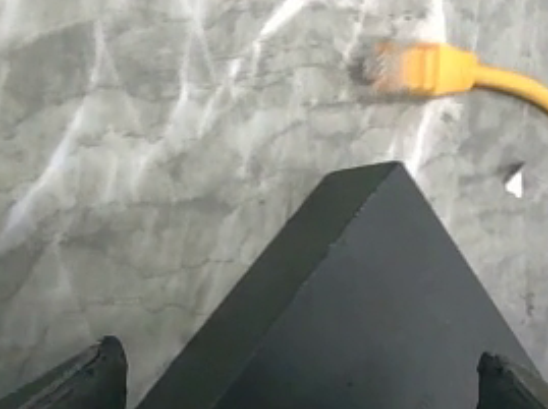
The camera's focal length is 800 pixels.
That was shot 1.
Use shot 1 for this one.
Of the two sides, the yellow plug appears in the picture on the right.
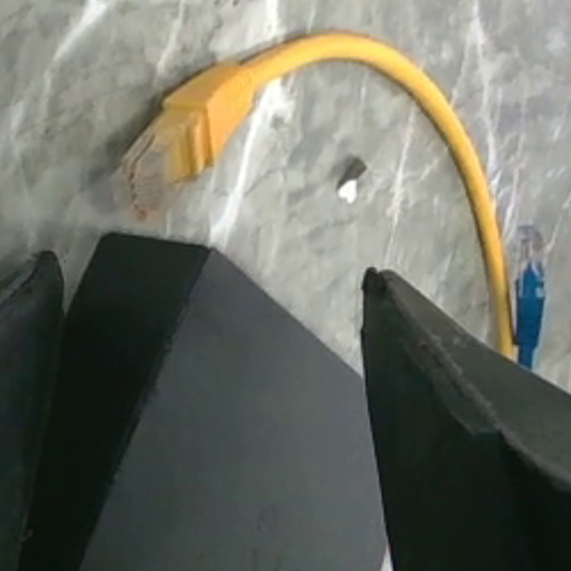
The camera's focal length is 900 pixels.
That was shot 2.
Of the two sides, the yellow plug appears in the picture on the left.
